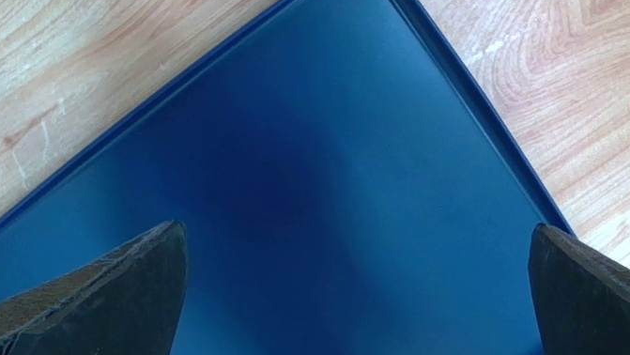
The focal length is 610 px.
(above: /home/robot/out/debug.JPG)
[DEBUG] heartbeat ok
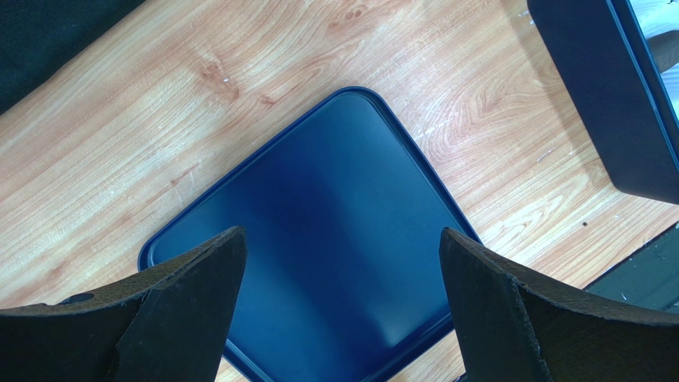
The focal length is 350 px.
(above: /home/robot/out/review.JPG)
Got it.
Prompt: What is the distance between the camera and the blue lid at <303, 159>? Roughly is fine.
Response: Depth: 0.22 metres.

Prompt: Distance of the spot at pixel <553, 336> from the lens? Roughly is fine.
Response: The camera is 0.07 metres from the spot at pixel <553, 336>.

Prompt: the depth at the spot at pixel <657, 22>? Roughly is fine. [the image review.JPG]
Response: Roughly 0.21 metres.

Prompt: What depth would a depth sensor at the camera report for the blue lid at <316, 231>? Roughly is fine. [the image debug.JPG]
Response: Close to 0.22 metres.

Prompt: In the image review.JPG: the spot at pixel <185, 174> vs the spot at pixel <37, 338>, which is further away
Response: I think the spot at pixel <185, 174>.

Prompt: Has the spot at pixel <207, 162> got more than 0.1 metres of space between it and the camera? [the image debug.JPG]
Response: yes

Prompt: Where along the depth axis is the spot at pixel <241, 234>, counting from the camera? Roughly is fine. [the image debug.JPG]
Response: About 0.22 metres from the camera.

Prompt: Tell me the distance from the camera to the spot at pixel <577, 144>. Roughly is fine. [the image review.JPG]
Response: Somewhere near 0.25 metres.

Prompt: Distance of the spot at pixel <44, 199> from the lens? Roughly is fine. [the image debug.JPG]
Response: I'd say 0.21 metres.

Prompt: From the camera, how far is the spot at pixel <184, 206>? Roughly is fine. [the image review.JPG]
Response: I'd estimate 0.22 metres.

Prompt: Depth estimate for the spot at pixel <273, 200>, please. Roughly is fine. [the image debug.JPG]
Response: It's roughly 0.22 metres from the lens.

